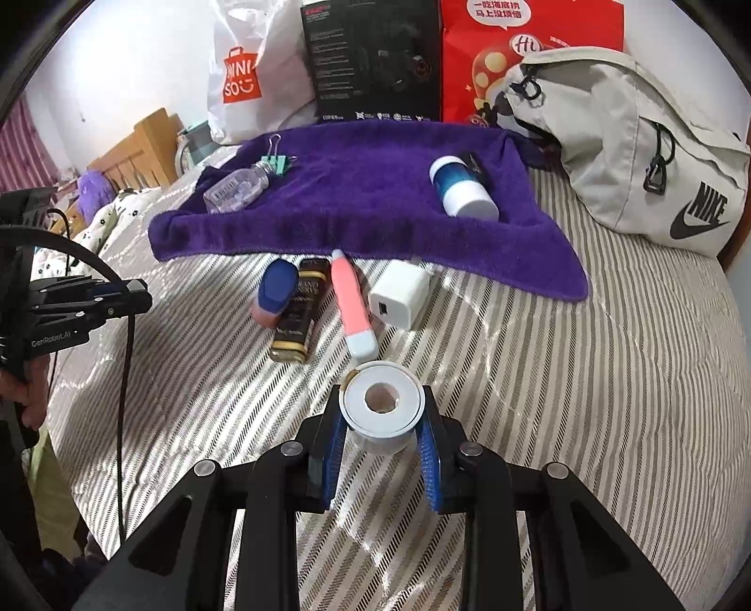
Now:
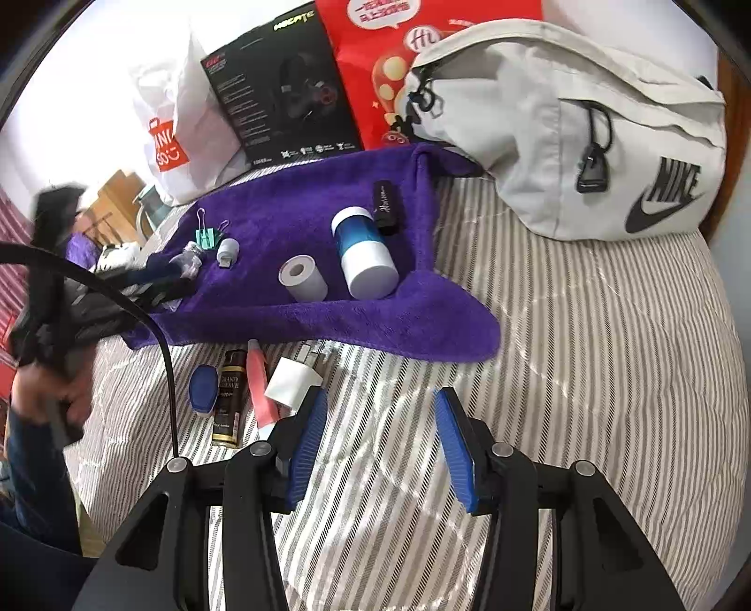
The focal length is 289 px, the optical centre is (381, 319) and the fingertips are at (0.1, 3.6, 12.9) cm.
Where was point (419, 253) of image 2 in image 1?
[525, 201]
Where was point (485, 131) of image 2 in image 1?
[575, 127]
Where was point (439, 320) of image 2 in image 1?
[551, 253]
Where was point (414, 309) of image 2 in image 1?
[536, 236]
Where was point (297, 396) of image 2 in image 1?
[412, 298]
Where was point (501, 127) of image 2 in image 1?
[589, 128]
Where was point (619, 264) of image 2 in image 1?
[662, 262]
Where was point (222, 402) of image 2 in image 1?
[294, 306]
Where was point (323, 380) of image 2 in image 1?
[428, 296]
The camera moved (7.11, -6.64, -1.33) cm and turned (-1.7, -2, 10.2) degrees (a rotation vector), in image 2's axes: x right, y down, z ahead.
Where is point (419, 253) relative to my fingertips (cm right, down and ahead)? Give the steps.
In image 1: (525, 201)
Lens distortion: too large to triangulate
Depth by eye ≈ 18.7 cm
Right of the camera = (x - centre x) * depth / focal length = (419 - 381) * 18.7 / 289 = 2.5 cm
Down from the camera = (y - centre y) * depth / focal length = (253 - 319) * 18.7 / 289 = -4.3 cm
Offset = (right, down, depth) - fingertips = (2.5, -4.3, 18.7) - (0.1, 3.6, 12.9) = (2.4, -7.9, 5.8) cm
Between the fingers? no
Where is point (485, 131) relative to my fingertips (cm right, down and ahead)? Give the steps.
In image 1: (575, 127)
Lens distortion: too large to triangulate
Depth by eye ≈ 17.8 cm
Right of the camera ≈ 8.0 cm
Down from the camera ≈ -14.5 cm
Offset = (right, down, depth) - fingertips = (8.0, -14.5, 17.8) - (0.1, 3.6, 12.9) = (7.9, -18.1, 4.9) cm
Between the fingers? no
